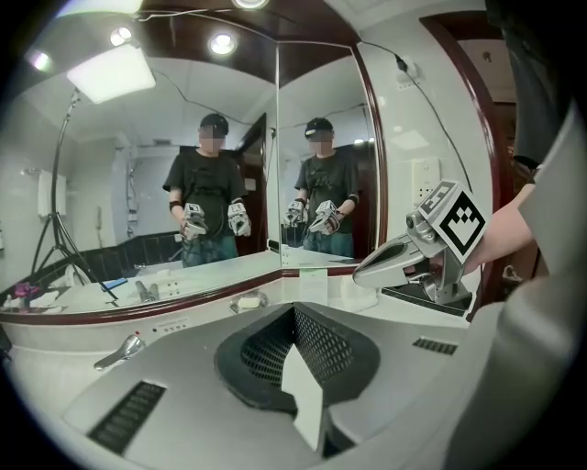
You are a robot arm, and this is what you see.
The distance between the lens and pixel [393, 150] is 37 cm.
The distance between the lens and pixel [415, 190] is 35 cm.
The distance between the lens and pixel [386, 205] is 43 cm.
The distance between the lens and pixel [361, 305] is 41 cm.
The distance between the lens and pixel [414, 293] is 37 cm.
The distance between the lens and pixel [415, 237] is 16 cm.
